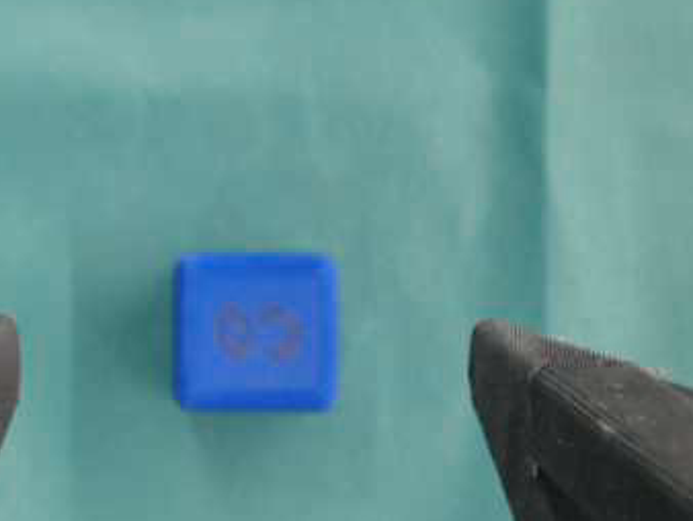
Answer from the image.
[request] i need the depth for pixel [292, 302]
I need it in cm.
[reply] 31.5
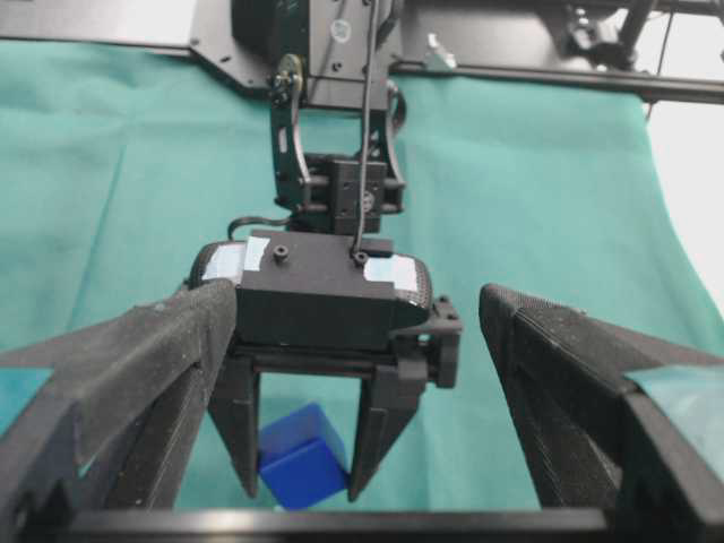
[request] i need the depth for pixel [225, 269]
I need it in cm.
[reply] 25.3
